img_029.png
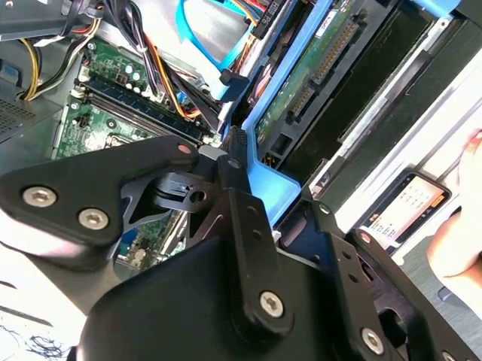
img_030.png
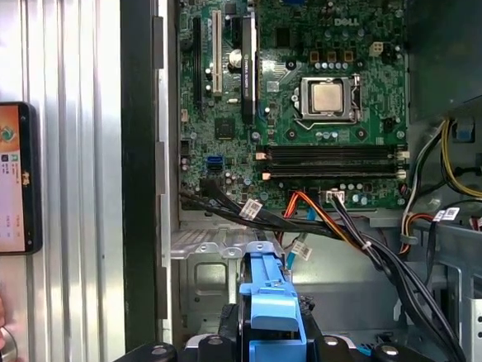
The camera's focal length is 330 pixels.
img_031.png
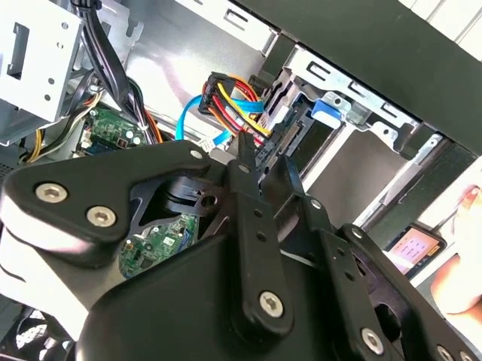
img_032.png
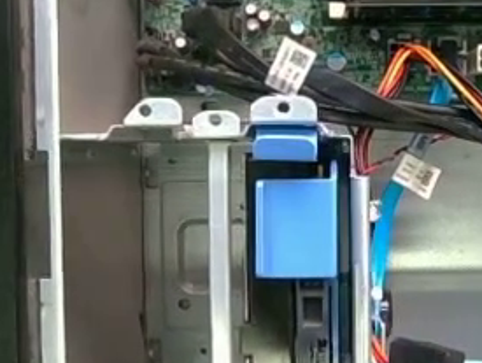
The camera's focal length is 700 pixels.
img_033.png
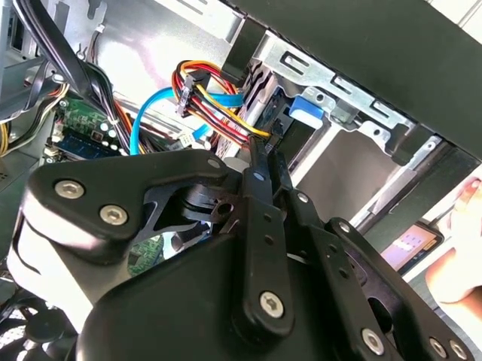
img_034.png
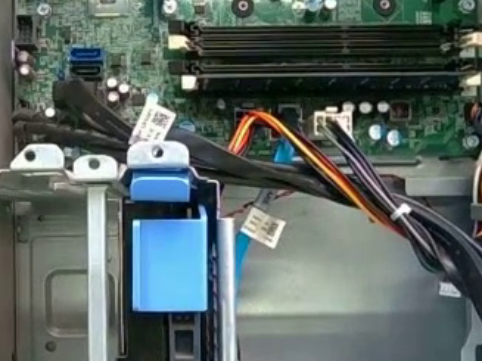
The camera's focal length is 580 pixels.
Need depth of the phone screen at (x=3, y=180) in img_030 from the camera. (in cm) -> 35.7 centimeters.
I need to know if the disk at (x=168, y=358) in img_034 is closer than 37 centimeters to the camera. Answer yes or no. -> yes
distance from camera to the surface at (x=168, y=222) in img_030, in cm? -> About 19.9 centimeters.
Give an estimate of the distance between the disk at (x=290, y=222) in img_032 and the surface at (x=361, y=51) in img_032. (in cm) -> Approximately 15.5 centimeters.
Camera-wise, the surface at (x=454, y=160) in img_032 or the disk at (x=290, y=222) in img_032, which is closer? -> The nearer one is the disk at (x=290, y=222) in img_032.
